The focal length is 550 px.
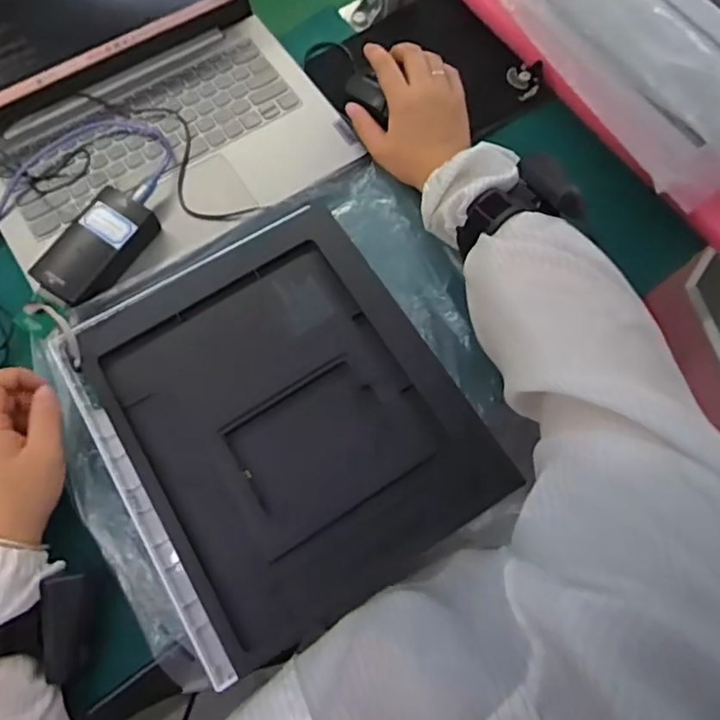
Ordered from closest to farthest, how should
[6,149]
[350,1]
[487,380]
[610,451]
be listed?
1. [610,451]
2. [487,380]
3. [6,149]
4. [350,1]

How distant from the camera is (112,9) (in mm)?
533

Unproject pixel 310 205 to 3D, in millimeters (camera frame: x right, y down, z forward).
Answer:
(-46, -143, 510)

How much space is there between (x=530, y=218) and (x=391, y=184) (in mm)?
161

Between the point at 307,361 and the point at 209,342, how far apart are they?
8.7cm

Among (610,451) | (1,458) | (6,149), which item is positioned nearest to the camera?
(610,451)

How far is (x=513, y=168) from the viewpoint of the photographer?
18.04 inches

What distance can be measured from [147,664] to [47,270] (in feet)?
1.04

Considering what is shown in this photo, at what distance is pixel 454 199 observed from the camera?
0.46m

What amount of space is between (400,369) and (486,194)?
0.524 feet

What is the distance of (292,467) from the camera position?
0.43 meters

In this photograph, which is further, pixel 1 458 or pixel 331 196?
pixel 331 196

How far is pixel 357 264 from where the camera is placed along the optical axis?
48.4 cm

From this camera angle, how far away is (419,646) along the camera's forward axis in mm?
302

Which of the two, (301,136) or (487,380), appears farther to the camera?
(301,136)

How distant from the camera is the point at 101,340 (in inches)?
18.38

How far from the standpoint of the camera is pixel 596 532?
251mm

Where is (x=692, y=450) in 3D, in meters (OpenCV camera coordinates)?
(0.168, 0.046, 0.279)

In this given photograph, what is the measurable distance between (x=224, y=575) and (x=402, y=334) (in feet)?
0.77

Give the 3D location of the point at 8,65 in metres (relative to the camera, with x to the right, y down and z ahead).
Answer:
(-0.327, -0.274, 0.514)

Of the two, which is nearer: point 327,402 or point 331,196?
point 327,402

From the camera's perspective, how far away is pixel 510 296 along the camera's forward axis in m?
0.39

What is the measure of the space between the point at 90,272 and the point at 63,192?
0.359ft
